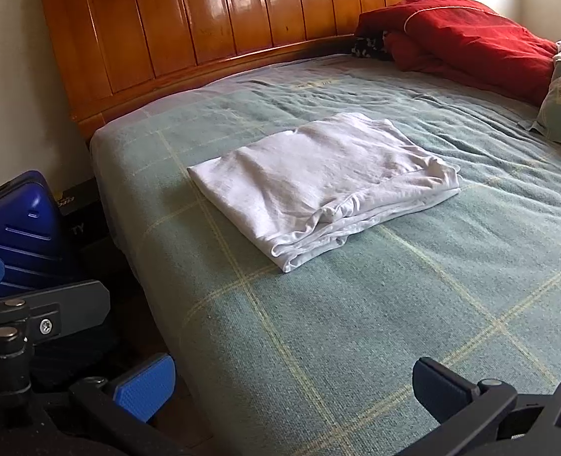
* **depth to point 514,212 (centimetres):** 35
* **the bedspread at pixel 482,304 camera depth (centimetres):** 26
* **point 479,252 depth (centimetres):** 31
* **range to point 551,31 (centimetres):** 170
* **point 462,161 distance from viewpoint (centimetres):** 45
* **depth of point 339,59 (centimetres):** 109
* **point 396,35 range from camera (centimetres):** 92
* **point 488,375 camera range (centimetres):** 21
